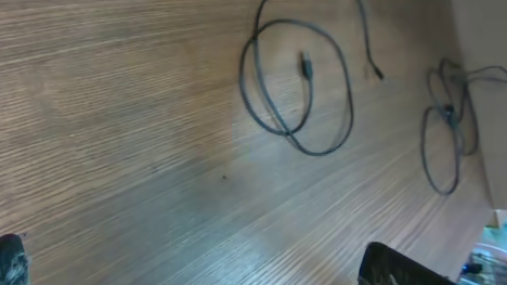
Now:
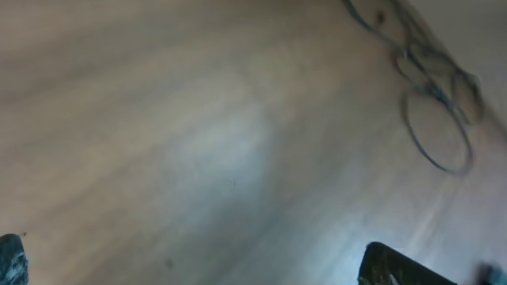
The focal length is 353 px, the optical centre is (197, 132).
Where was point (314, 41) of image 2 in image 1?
[376, 30]
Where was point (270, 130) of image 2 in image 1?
[321, 103]
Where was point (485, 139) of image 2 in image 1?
[470, 172]
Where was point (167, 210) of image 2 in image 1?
[224, 149]
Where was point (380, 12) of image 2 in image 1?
[432, 24]
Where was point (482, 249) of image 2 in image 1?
[439, 264]
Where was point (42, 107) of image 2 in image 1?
[138, 2]
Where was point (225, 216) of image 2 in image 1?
[268, 170]
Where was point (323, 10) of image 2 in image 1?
[391, 2]
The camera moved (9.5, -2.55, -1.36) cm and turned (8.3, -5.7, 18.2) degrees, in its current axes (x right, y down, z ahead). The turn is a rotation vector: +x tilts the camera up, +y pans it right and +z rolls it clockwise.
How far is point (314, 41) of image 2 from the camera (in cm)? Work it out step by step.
Match in image 1: (376, 30)
Lens distortion: small
Without the rotation = (376, 30) rotated by (-8.3, 5.7, -18.2) degrees = (379, 23)
Parallax in x = 379 - 314 = 65 px
Pixels from centre = 379 - 197 = 182 px
Depth = (focal length · move right - pixels from centre · move ahead) / parallax = (353 · 9.5 - 182 · (-1.36)) / 65 = (3353.5 - (-247.52)) / 65 = 3601.02 / 65 = 55.4 cm
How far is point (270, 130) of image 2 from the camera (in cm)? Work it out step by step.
Match in image 1: (321, 103)
Lens distortion: small
Without the rotation = (321, 103) rotated by (-8.3, 5.7, -18.2) degrees = (352, 109)
Parallax in x = 352 - 270 = 82 px
Pixels from centre = 352 - 197 = 155 px
Depth = (focal length · move right - pixels from centre · move ahead) / parallax = (353 · 9.5 - 155 · (-1.36)) / 82 = (3353.5 - (-210.8)) / 82 = 3564.3 / 82 = 43.5 cm
